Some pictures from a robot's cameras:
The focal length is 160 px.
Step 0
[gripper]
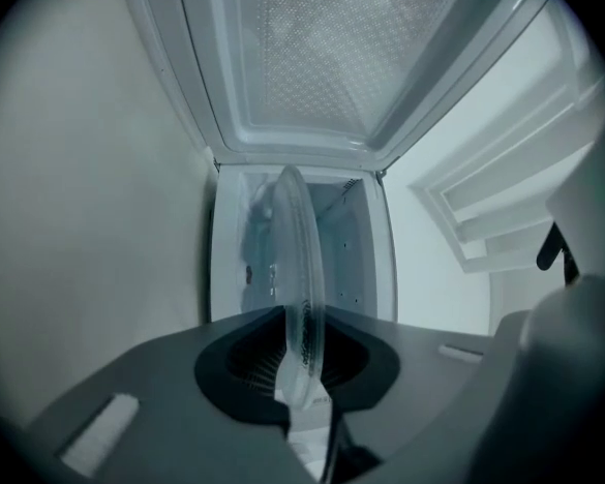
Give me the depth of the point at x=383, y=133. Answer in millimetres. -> about 138 mm
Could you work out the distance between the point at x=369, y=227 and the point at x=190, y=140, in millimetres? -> about 240 mm
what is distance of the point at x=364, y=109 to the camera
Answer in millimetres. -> about 113 mm
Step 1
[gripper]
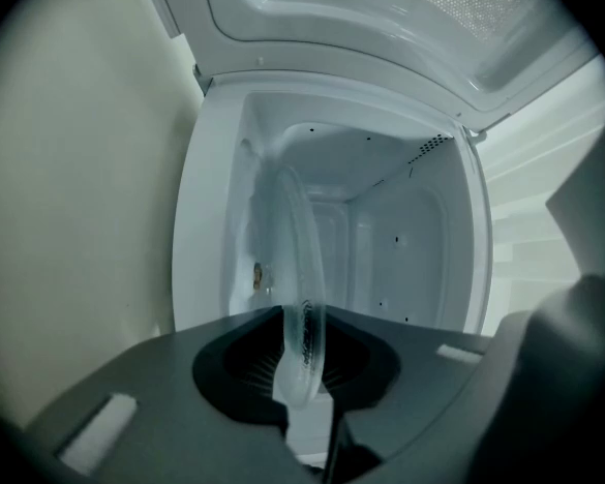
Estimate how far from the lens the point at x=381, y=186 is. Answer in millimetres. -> about 215 mm
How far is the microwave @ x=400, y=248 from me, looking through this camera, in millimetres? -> about 201 mm
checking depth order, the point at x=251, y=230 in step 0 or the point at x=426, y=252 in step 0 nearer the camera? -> the point at x=251, y=230 in step 0
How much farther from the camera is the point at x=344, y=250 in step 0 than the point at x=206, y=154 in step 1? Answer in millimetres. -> 254 mm
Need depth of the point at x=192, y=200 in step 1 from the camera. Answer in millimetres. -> about 68 mm
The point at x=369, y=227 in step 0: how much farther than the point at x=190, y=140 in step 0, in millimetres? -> about 84 mm
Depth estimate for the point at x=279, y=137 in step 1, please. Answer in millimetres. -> about 128 mm
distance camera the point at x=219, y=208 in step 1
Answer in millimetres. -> about 70 mm
